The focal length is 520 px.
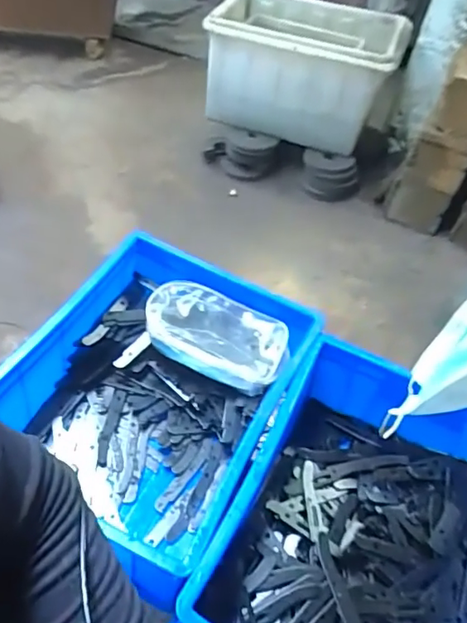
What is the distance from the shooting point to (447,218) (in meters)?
2.020

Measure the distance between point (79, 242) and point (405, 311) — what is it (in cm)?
119.8

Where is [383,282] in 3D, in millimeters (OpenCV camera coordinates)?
(485, -90, 1836)

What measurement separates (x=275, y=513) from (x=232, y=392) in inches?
6.87

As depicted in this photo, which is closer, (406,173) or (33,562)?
(33,562)

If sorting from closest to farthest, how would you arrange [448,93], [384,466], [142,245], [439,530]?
[439,530] < [384,466] < [142,245] < [448,93]

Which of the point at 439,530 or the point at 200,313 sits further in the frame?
the point at 200,313

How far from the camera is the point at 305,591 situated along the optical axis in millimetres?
541

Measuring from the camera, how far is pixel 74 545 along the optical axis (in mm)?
269

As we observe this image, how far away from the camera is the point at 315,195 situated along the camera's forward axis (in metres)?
2.233

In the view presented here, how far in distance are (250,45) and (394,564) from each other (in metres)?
1.816

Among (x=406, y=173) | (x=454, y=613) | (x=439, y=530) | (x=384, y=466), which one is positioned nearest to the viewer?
(x=454, y=613)

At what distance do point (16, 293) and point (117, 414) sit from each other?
119.8cm

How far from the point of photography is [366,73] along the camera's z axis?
2.052 metres

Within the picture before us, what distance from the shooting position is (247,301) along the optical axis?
29.54 inches

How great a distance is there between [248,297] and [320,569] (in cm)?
36.0

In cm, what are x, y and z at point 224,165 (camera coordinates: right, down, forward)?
(-5.2, -60.7, 227.4)

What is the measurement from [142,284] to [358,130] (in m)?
1.717

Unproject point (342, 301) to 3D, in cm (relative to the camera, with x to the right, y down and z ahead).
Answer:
(36.3, -2.9, 188.4)

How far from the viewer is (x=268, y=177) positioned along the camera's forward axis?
2.250 metres

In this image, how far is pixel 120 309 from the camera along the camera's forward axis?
2.408ft

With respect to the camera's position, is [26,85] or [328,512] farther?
[26,85]

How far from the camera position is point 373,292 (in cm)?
184.7
